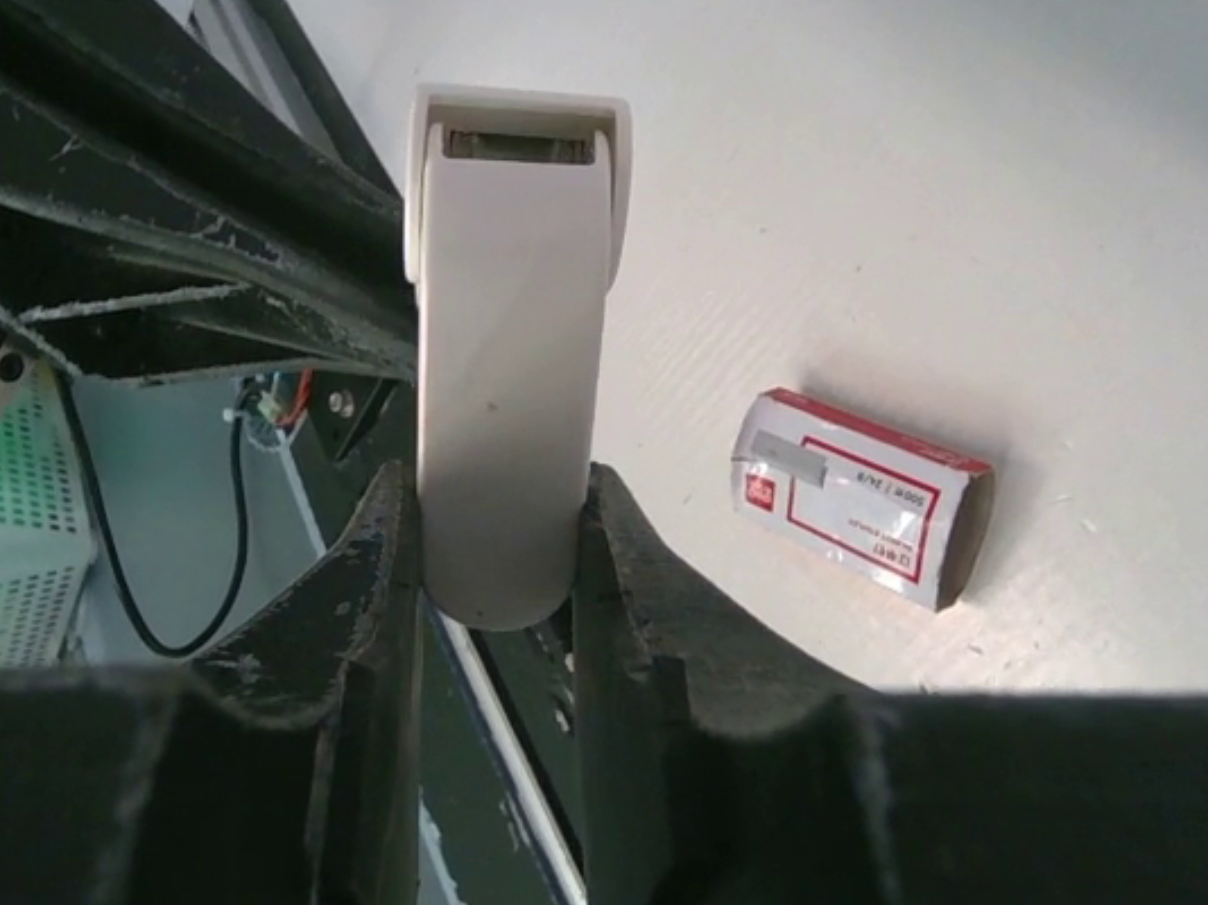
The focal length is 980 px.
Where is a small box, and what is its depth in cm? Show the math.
Location: (853, 487)
Opposite edges: (734, 453), (980, 544)
Apparent size = √((980 − 734)² + (544 − 453)²) = 262 px
True size ≈ 7.0 cm
Depth = focal length × true size / apparent size = 980 × 7.0 / 262 = 26.2 cm
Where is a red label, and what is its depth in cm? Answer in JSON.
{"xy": [761, 492], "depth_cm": 28.4}
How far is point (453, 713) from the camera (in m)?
0.412
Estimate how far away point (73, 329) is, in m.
0.183
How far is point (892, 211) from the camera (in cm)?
27.3
